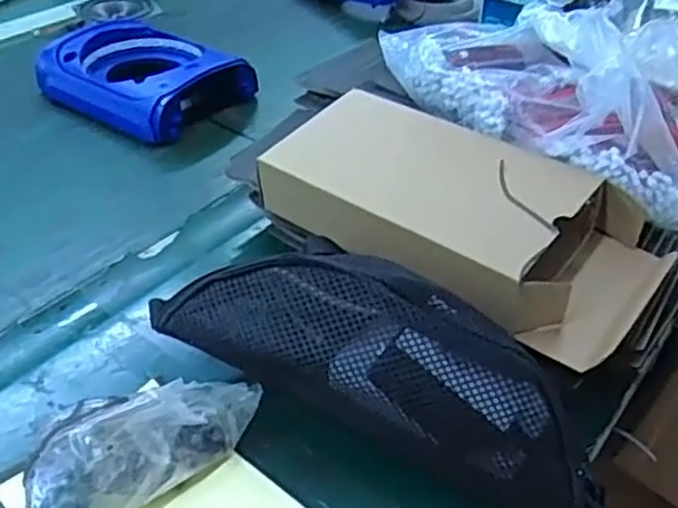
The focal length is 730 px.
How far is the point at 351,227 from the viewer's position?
0.546 m

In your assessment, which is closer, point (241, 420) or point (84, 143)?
point (241, 420)

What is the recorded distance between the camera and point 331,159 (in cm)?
55.7

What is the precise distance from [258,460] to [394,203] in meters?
0.198

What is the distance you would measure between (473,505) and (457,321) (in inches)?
4.51

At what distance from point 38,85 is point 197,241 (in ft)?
1.192

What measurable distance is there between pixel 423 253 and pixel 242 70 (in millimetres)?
418

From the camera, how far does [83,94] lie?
795mm

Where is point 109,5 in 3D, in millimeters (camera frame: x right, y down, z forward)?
(-297, -324, 939)

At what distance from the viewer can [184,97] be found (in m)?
0.778

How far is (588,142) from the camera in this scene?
20.74 inches

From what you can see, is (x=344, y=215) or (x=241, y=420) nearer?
(x=241, y=420)

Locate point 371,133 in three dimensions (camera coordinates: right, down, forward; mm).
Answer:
(26, -96, 575)

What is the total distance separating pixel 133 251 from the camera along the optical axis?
630mm

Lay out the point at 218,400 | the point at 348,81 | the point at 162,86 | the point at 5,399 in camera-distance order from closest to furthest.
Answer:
the point at 218,400 < the point at 5,399 < the point at 348,81 < the point at 162,86

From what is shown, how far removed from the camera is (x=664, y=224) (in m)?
0.526

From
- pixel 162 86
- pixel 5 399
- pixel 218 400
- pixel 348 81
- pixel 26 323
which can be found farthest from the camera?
pixel 162 86

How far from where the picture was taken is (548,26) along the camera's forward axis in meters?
0.581

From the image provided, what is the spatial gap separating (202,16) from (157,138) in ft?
1.162

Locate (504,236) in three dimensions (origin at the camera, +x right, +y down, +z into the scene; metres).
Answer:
(0.110, -0.011, 0.481)

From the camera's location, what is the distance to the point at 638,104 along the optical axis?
49.3 cm

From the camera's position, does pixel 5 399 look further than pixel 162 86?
No

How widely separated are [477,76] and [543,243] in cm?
17.1
